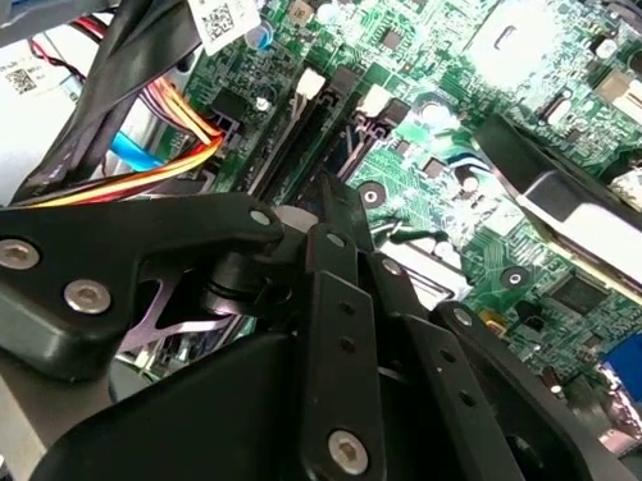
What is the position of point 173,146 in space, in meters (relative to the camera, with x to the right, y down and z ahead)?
(-0.056, -0.035, 0.188)

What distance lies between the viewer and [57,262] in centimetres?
7.3

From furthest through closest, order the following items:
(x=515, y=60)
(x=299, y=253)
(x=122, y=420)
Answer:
(x=515, y=60), (x=299, y=253), (x=122, y=420)

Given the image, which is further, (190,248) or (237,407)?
(190,248)

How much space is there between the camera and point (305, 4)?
0.162m

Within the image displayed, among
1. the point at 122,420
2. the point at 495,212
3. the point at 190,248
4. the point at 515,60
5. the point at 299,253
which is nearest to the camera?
the point at 122,420

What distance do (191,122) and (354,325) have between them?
0.087 meters

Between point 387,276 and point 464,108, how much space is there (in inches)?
3.44

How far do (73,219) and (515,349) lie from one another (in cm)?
21.7

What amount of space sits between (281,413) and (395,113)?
4.60 inches

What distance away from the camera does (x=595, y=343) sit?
0.239 metres

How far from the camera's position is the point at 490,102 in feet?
0.596

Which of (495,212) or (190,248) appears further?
(495,212)

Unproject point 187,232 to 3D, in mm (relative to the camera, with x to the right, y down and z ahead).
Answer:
(-26, -2, 96)

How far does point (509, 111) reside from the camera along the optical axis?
0.602ft

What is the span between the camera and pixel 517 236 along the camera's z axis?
211 millimetres

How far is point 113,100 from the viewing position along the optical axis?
0.111 metres

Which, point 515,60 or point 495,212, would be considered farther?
point 495,212

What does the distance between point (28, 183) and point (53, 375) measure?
0.301 ft

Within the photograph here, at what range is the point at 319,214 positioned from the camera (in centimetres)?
14.6

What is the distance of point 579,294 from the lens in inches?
8.86

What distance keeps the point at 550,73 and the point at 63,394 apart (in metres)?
0.176

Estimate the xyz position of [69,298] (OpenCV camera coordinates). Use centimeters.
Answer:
(-3.5, 0.8, 6.8)
